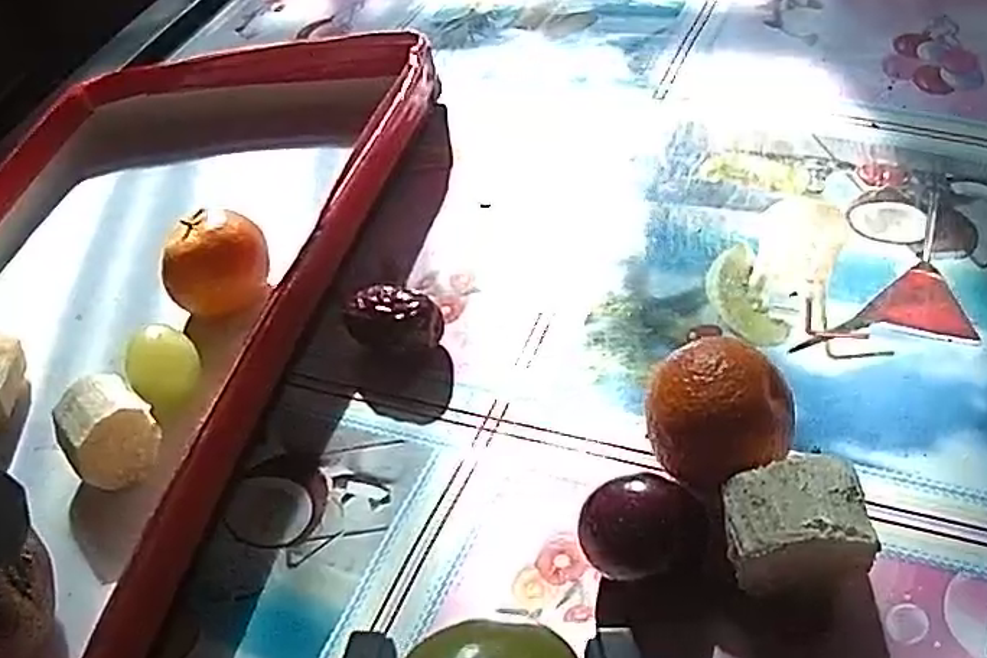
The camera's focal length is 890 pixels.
<question>In the real world, how wide is the orange at pixel <722, 414>? Give it in cm. Number only.</question>
<answer>3.2</answer>
<question>Please identify which of the orange at pixel <722, 414> and the red-rimmed white tray at pixel <280, 134> is nearest the camera.</question>
<answer>orange</answer>
